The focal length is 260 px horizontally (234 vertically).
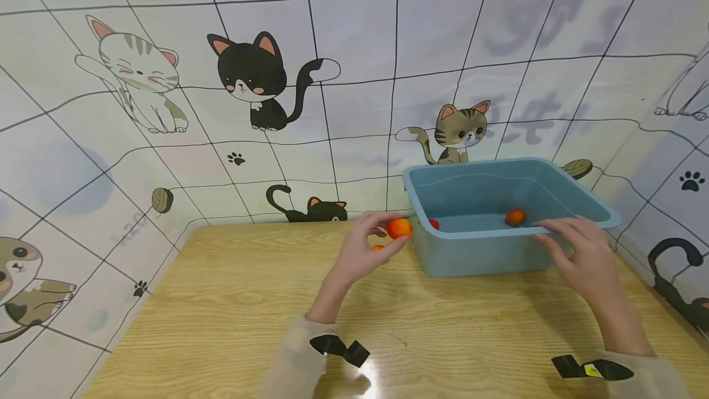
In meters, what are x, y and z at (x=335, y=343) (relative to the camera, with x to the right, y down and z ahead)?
(-0.019, 0.203, 0.337)

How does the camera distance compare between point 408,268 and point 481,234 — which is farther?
point 408,268

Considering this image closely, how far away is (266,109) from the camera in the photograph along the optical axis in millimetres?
453

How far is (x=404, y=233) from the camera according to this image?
0.404m

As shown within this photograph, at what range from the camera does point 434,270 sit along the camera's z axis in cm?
52.4

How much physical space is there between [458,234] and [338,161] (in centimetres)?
28.2

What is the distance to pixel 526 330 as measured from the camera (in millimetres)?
450

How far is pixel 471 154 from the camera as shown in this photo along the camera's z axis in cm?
57.5

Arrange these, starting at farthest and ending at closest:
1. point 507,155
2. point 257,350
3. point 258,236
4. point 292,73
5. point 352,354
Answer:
1. point 258,236
2. point 507,155
3. point 257,350
4. point 292,73
5. point 352,354

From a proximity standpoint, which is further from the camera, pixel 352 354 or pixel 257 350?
pixel 257 350

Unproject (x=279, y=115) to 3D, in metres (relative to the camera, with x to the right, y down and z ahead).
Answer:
(-0.124, -0.166, 0.462)

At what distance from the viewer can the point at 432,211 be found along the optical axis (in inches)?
25.43

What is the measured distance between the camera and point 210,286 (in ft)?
1.832

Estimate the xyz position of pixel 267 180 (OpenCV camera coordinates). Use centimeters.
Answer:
(-19.0, -5.0, 60.1)

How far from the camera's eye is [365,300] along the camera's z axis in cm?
51.2

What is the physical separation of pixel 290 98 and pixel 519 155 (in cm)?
49.4

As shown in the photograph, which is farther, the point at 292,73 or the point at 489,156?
the point at 489,156

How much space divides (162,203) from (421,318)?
0.602m

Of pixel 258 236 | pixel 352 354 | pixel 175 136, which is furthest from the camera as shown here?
pixel 258 236

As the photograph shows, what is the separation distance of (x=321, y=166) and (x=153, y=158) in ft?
1.105

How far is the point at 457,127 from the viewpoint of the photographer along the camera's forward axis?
52.6cm

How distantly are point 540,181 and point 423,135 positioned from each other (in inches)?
11.35

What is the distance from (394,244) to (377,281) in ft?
0.637
